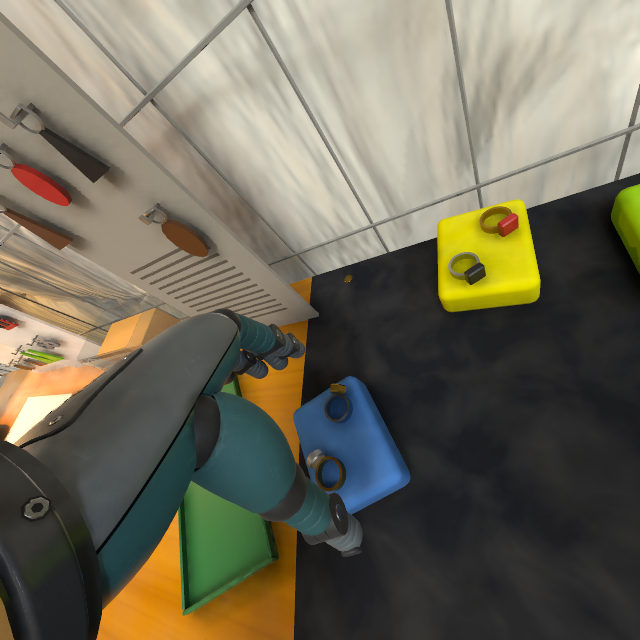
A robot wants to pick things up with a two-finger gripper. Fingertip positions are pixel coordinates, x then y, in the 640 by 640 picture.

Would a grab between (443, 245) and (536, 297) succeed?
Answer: No

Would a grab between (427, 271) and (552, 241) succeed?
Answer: Yes

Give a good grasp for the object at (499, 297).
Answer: [[428, 270], [551, 246]]

